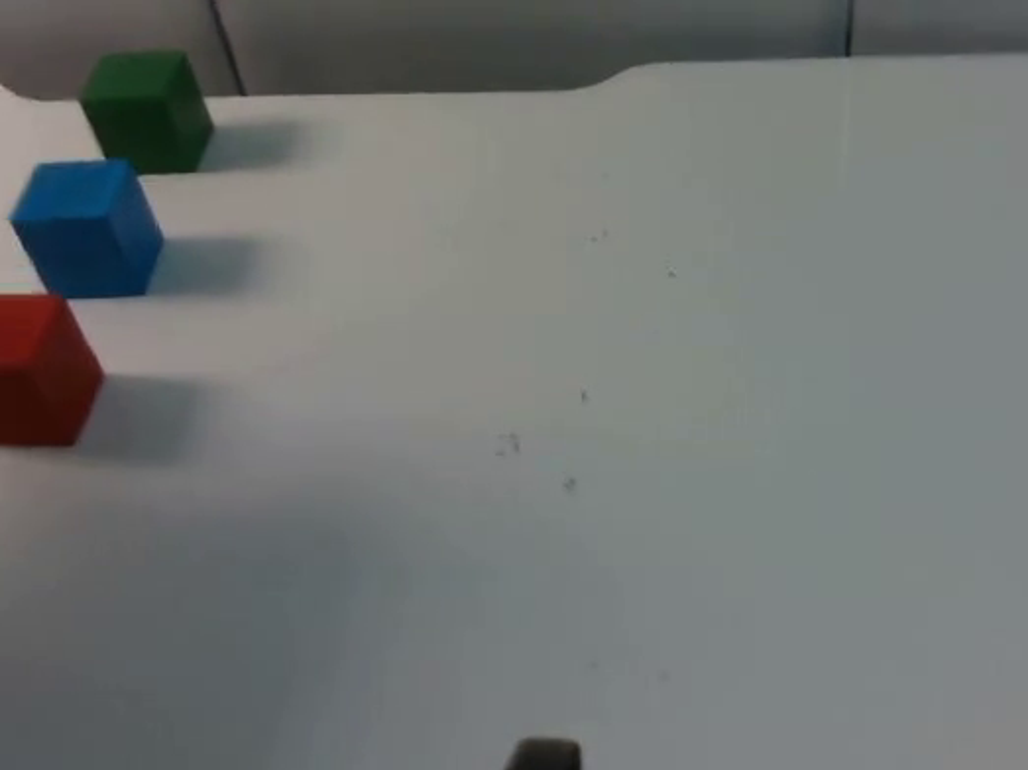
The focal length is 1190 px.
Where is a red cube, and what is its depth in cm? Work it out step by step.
Location: (50, 368)
Edges: (52, 295), (52, 444)
Size in the image = 444 − 295 = 149 px
Actual size ≈ 6.8 cm
Distance = focal length × actual size ÷ size in the image = 1190 × 6.8 ÷ 149 = 54.3 cm
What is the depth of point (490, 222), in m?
0.656
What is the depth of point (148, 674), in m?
0.469
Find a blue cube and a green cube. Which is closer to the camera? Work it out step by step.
Blue cube: pixel (85, 224), depth ≈ 59.2 cm
Green cube: pixel (142, 99), depth ≈ 66.3 cm
Depths: 59.2 < 66.3
Closer to the camera: blue cube
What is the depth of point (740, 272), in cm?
61.7
